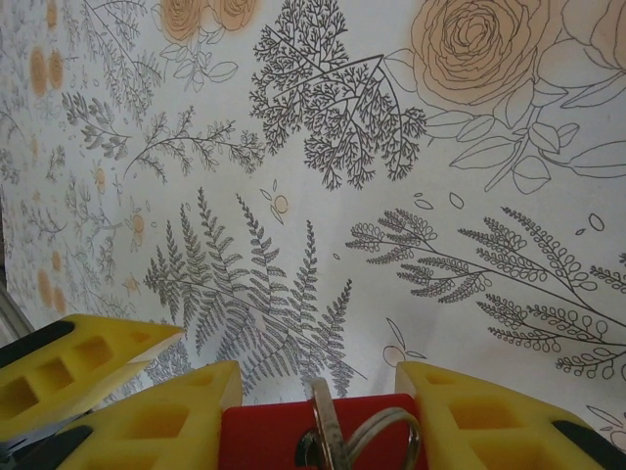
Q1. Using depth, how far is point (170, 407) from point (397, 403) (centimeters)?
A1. I'd say 4.5cm.

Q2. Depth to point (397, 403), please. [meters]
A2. Maybe 0.080m.

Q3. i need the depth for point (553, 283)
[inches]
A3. Maybe 3.9in.

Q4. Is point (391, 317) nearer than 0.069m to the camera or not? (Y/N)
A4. N

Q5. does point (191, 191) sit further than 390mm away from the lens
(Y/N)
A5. N

